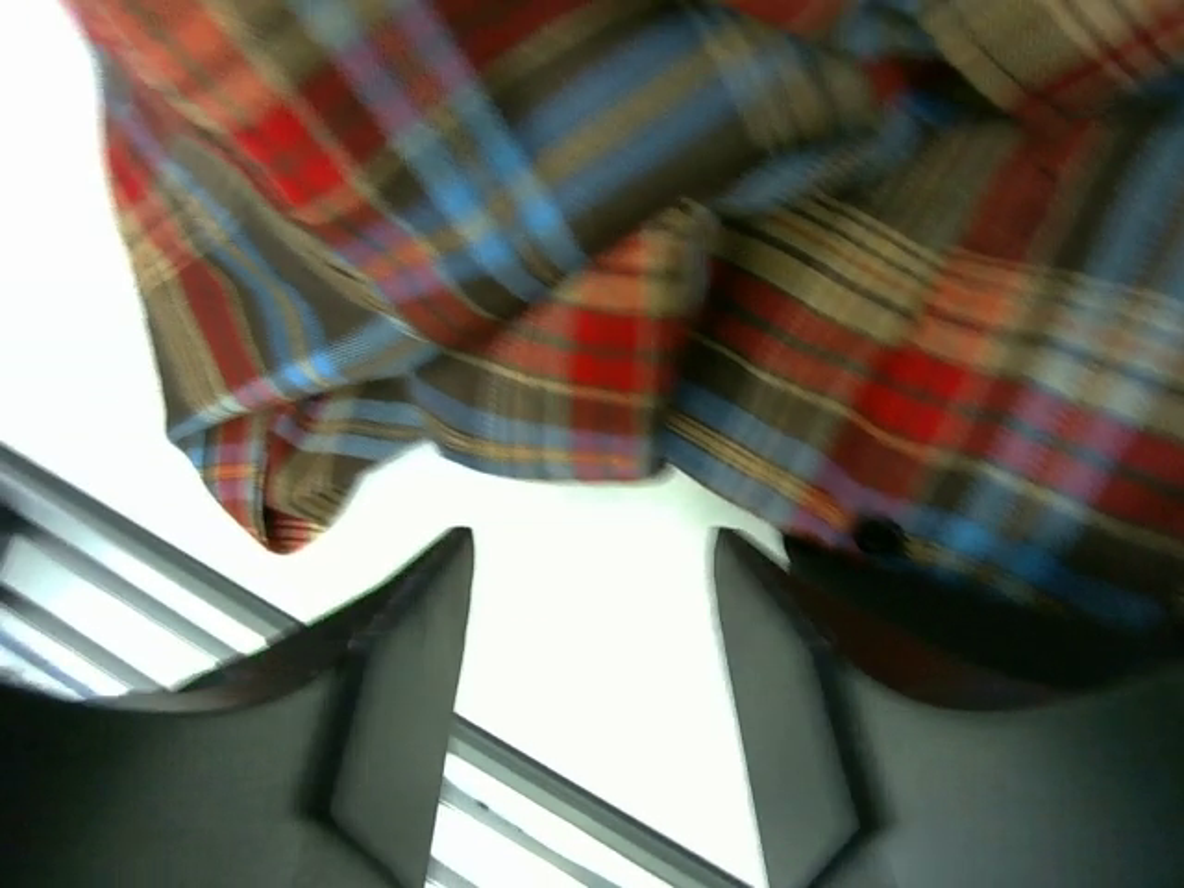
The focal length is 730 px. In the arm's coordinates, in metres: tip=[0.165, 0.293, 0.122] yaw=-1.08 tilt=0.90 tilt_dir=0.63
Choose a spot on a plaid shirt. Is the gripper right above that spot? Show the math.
Plaid shirt: pixel (827, 258)
Going straight down, the gripper lands at: (649, 512)
Gap right in the image: about 0.052 m
Gap up in the image: about 0.065 m
Image right, in the arm's axes = (cos(yaw), sin(yaw)) = (cos(-1.08), sin(-1.08)) = (0.471, -0.882)
Image up, in the arm's axes = (-sin(yaw), cos(yaw)) = (0.882, 0.471)
Move = gap right * image right + gap up * image up = 0.052 * (0.471, -0.882) + 0.065 * (0.882, 0.471) = (0.082, -0.015) m
Target = tip + move = (0.165, 0.293) + (0.082, -0.015) = (0.247, 0.278) m
Distance to move = sqrt(0.082^2 + (-0.015)^2) = 0.083 m
Lined up (within 0.02 m)? 0.083 >= 0.02, so no
